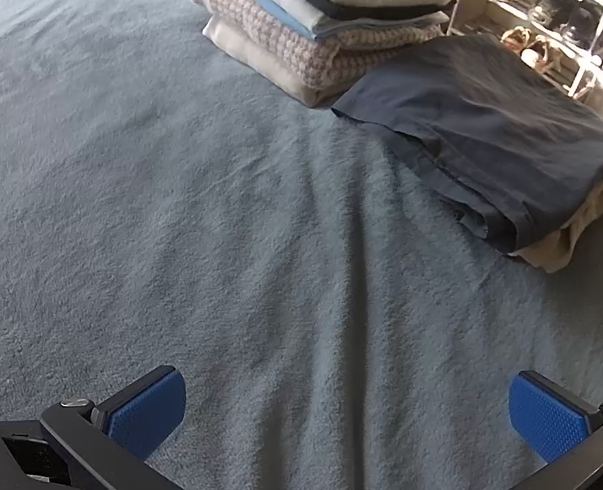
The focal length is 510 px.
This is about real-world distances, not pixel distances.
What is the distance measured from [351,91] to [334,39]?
69mm

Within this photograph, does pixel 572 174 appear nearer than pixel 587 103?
Yes

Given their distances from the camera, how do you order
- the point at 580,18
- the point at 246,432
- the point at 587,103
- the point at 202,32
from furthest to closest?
the point at 587,103
the point at 580,18
the point at 202,32
the point at 246,432

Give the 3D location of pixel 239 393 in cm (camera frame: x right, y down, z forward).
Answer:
(-4.3, 10.0, 33.2)

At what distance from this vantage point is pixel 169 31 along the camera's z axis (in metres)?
0.611

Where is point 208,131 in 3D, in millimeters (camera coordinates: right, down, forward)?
(-92, -110, 486)

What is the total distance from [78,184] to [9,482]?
0.417 metres

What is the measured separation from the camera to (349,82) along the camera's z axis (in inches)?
20.68

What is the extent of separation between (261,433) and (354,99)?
283 mm

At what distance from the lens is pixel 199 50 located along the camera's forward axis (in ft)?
1.920

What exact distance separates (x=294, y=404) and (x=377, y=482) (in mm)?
76

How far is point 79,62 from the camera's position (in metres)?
0.561

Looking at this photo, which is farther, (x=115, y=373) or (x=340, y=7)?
(x=340, y=7)

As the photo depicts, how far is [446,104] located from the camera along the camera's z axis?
396 mm

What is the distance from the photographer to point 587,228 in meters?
0.445

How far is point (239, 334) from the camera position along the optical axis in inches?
14.12

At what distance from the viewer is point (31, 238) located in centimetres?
39.5

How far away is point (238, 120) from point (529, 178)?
0.944ft

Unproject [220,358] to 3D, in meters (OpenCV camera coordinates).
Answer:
(-0.057, 0.078, 0.347)

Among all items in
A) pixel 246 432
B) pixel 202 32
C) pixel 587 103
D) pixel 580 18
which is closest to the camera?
pixel 246 432

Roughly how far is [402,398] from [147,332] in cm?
18.6

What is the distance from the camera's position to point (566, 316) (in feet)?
1.249
